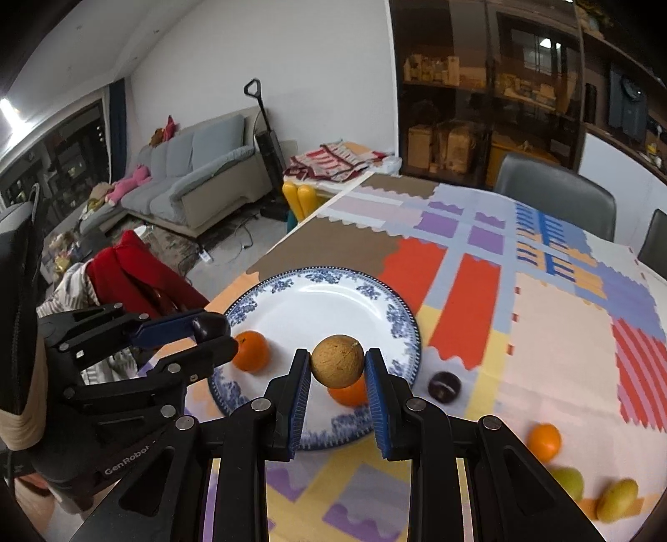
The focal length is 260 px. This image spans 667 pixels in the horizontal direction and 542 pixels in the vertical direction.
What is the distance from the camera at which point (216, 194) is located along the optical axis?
162.1cm

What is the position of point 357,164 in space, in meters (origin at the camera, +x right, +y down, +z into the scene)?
(0.106, -0.645, 1.244)

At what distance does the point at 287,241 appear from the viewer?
0.404 metres

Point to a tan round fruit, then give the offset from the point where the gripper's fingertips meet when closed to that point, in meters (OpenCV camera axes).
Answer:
(338, 360), offset (-0.001, -0.005, -0.021)

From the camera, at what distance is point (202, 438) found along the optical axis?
0.061 m

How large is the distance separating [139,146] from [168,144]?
1.782m

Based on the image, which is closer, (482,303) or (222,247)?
(482,303)

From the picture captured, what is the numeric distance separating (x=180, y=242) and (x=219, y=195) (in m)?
0.656

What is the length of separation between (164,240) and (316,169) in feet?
5.722

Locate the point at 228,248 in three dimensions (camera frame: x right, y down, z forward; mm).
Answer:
(-799, -285, 1756)

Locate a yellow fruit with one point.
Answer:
[617, 499]

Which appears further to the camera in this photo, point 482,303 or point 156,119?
point 156,119

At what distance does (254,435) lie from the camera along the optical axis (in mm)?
61

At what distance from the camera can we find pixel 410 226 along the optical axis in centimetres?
40.5

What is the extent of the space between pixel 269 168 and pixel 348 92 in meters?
0.814

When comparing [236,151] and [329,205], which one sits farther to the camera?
[236,151]

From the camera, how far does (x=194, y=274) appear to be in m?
1.586

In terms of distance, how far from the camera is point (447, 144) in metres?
1.038

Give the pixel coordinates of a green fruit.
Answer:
(569, 478)

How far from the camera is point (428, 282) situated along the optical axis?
31.1 cm
